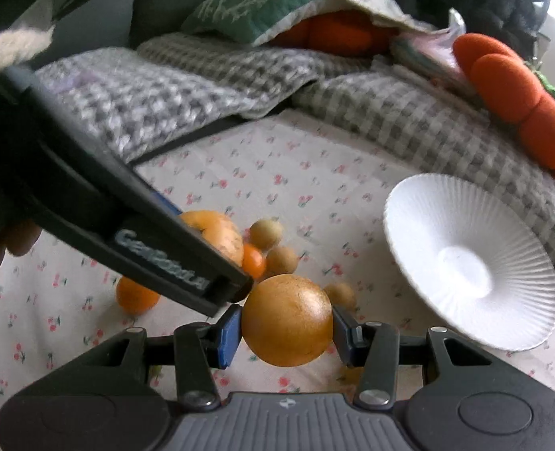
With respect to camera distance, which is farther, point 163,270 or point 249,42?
point 249,42

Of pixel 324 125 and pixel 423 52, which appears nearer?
pixel 324 125

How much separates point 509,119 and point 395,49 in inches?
12.52

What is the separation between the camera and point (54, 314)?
186 millimetres

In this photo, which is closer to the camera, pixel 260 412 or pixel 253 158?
pixel 260 412

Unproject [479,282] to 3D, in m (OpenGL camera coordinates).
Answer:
(0.204, -0.055, -0.245)

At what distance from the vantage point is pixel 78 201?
5.1cm

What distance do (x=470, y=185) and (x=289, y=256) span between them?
9.48 inches

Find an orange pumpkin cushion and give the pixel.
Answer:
(524,103)

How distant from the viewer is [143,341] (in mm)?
81

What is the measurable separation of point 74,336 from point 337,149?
0.365 meters

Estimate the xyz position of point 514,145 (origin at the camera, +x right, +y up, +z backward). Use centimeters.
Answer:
(39.9, 14.4, -37.1)

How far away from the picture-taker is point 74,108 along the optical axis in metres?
0.297

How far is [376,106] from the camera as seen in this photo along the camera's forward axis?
0.393m

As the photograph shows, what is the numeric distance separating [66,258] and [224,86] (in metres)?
0.362

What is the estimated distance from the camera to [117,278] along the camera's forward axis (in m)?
0.223

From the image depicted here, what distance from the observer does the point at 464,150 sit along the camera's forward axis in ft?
1.120

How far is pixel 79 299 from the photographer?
20.2 centimetres
